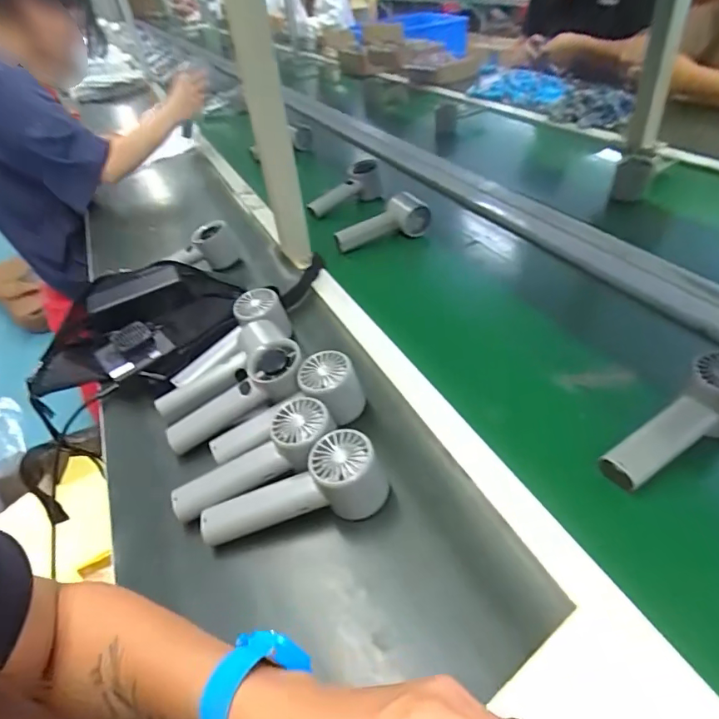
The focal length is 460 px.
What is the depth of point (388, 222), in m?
0.716
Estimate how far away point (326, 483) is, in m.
0.371
